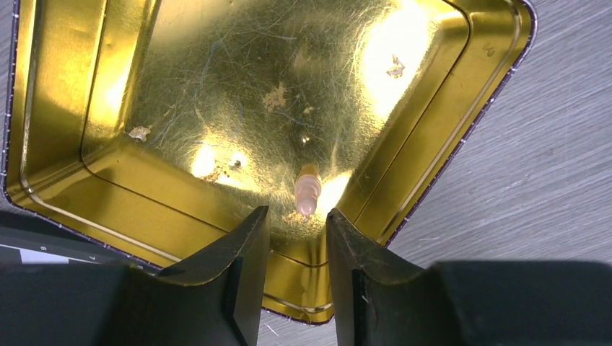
Give me the depth of the point at column 338, row 229. Reply in plain English.
Looking through the camera, the point at column 338, row 229 is about 4.3 inches away.
Estimate depth: the point at column 246, row 79. Reply in plain English.
Relative to the camera, the point at column 246, row 79 sits at a depth of 6.4 inches.
At what distance from the camera does the point at column 343, row 169 appear? Reply in plain English.
The camera sees the point at column 343, row 169 at a depth of 7.1 inches.
The point at column 164, row 25: more than 4 inches from the lens or not? Answer yes or no.
Yes.
